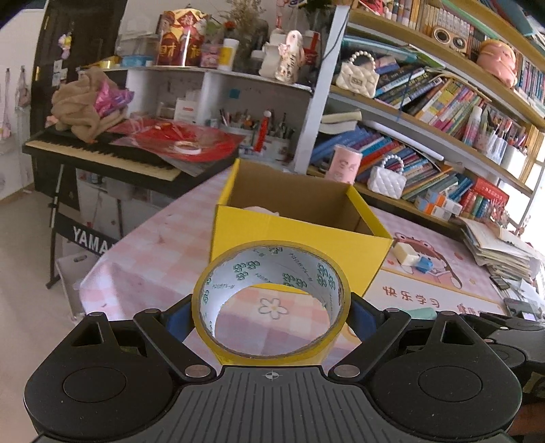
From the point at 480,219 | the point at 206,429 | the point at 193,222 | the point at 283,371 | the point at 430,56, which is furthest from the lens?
the point at 480,219

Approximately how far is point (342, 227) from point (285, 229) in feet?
0.77

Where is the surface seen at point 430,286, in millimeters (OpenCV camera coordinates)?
(333, 109, 461)

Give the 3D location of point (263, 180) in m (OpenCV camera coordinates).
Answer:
(-0.020, -0.108, 0.487)

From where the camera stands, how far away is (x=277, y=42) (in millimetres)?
576

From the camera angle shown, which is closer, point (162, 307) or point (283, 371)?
point (283, 371)

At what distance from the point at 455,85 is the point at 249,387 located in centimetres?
100.7

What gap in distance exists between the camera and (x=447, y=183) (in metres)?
0.77

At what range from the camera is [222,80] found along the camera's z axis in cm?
86.9

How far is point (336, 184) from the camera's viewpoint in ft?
1.61

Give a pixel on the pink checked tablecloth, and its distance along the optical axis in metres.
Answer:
(150,252), 0.359 metres

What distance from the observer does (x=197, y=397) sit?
1.93 inches

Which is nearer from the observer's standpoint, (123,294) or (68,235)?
(123,294)

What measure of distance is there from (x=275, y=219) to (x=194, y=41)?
840 mm

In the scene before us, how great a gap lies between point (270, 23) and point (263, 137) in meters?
0.51

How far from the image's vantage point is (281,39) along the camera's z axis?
0.57 meters

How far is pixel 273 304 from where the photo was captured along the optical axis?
13.19 inches

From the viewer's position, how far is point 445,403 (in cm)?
4.0
